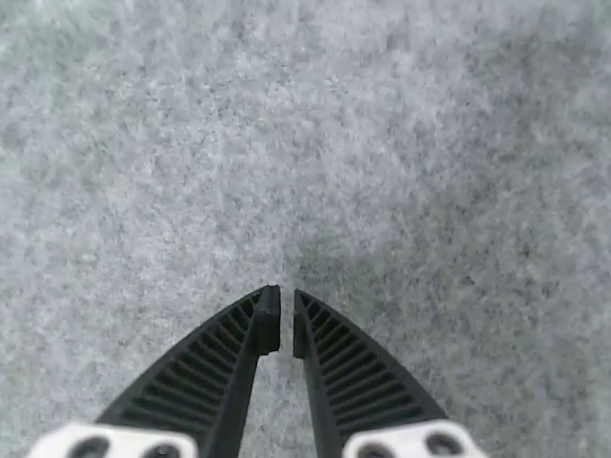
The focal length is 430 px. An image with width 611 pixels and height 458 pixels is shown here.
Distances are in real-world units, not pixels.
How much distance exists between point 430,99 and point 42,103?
0.444 ft

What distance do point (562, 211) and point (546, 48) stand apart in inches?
2.17

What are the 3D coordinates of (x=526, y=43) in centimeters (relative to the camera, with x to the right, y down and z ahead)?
(7.1, -6.2, 14.5)

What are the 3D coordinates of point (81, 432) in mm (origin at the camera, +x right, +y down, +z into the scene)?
(-39, 34, 72)

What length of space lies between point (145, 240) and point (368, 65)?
96mm

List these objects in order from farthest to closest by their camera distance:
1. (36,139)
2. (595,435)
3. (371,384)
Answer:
(36,139) → (595,435) → (371,384)

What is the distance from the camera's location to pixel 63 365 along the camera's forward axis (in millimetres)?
142

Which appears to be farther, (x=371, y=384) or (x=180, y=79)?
(x=180, y=79)

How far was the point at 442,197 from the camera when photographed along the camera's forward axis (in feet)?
0.462

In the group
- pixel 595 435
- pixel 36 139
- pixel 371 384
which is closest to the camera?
pixel 371 384

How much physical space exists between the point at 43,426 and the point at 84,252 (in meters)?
0.058

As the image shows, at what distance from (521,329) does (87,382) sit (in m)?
0.140

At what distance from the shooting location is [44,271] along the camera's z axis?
0.146m

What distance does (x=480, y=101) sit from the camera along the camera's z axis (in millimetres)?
144

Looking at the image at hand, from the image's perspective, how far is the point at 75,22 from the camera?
6.12 inches

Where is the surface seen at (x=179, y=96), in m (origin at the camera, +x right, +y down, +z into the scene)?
(-0.047, -0.046, 0.150)

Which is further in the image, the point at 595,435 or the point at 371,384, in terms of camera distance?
the point at 595,435

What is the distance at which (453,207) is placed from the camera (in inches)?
5.53

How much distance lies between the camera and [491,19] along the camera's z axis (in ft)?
0.480

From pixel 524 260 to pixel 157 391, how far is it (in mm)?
113

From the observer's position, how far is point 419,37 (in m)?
0.147

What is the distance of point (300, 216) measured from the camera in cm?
14.3
